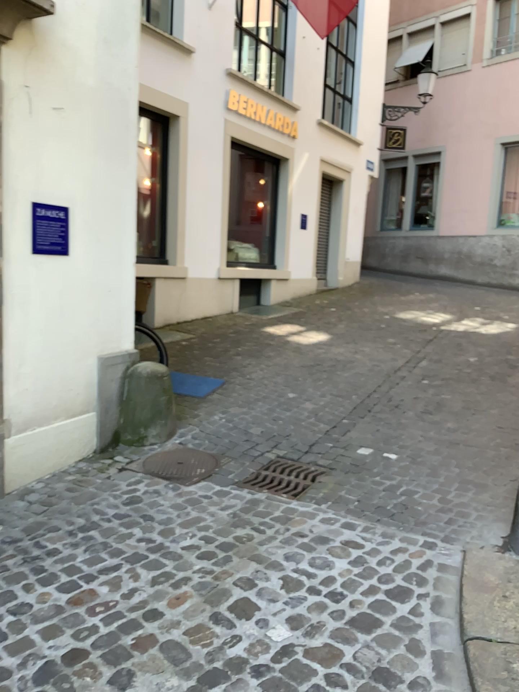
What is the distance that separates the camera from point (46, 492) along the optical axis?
3225mm

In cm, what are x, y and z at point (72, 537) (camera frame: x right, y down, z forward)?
(-89, 92, 274)

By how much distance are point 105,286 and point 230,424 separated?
138cm

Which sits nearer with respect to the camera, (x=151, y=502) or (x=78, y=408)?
(x=151, y=502)

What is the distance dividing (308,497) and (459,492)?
2.76 ft

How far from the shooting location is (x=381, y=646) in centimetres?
202

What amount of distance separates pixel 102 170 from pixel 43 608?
2.53 meters

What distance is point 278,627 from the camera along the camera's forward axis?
6.90 ft

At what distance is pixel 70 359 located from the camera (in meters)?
3.54

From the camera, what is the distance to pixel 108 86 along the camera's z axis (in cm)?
359

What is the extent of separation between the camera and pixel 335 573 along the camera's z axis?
2455mm

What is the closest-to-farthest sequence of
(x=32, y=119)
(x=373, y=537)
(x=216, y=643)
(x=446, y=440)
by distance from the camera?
(x=216, y=643) → (x=373, y=537) → (x=32, y=119) → (x=446, y=440)

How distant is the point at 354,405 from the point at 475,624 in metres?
2.79

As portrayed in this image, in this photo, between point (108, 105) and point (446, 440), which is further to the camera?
point (446, 440)

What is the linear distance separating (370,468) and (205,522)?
3.90 feet

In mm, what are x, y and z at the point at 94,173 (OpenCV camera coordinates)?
(-1017, -1047, 3557)

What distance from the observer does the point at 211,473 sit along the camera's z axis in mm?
3598

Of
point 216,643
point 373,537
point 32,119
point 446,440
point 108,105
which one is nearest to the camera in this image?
point 216,643

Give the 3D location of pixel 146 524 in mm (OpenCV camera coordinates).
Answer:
(-569, 896, 2883)

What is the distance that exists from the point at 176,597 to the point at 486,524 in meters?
1.56

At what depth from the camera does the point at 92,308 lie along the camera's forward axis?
3.67 metres

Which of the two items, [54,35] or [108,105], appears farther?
[108,105]

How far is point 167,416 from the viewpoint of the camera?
170 inches
